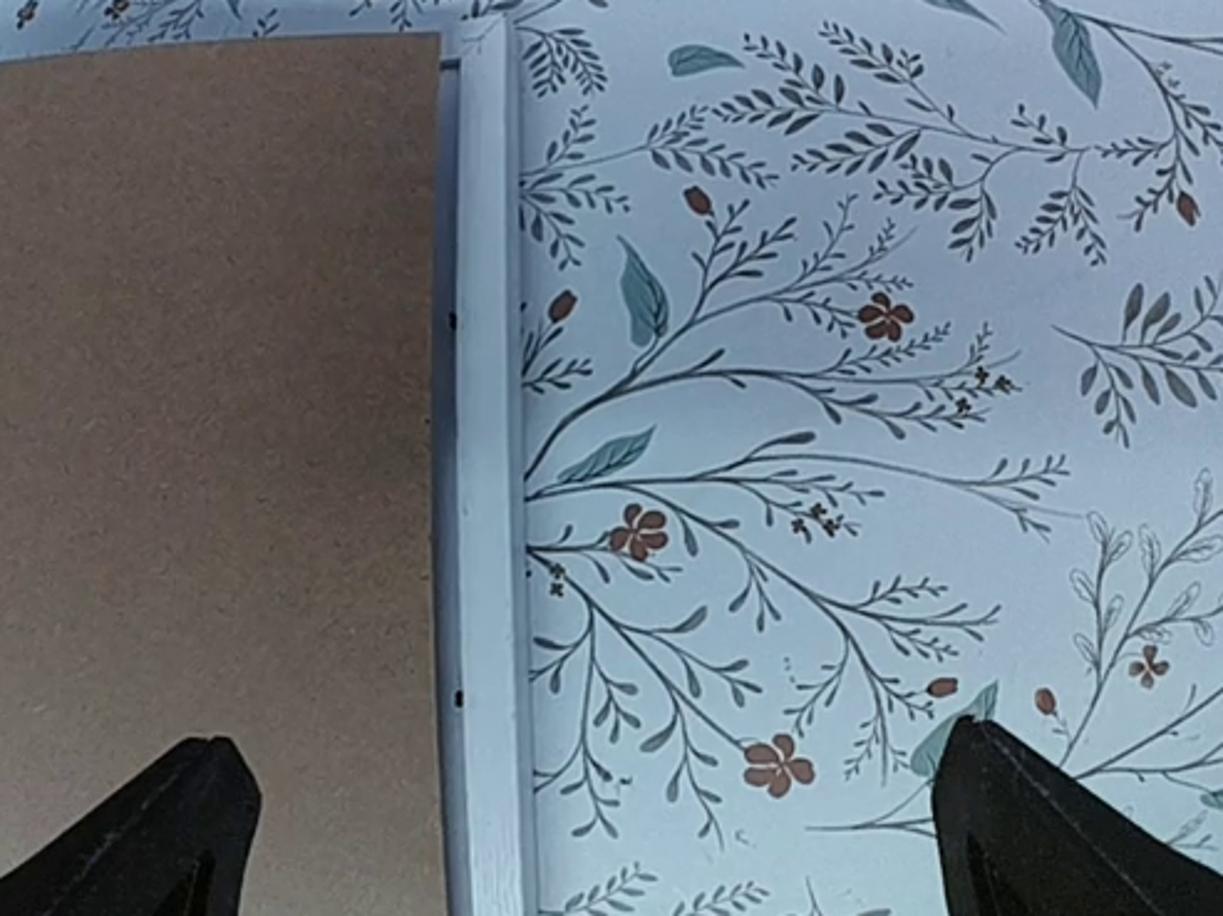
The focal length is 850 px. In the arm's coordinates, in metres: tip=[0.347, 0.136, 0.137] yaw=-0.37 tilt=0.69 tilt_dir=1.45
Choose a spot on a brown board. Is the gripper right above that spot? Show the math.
Brown board: pixel (107, 299)
Where the gripper would land: (687, 657)
Offset right in the picture: about -0.139 m
Offset up in the picture: about 0.093 m
Picture right, in the arm's axes = (cos(yaw), sin(yaw)) = (cos(-0.37), sin(-0.37)) = (0.932, -0.362)
Picture up, in the arm's axes = (-sin(yaw), cos(yaw)) = (0.362, 0.932)
Move = offset right * picture right + offset up * picture up = -0.139 * (0.932, -0.362) + 0.093 * (0.362, 0.932) = (-0.096, 0.137) m
Target = tip + move = (0.347, 0.136) + (-0.096, 0.137) = (0.251, 0.273) m
Length of the move = sqrt((-0.096)^2 + 0.137^2) = 0.167 m
Lined up (within 0.02 m)? 0.167 >= 0.02, so no
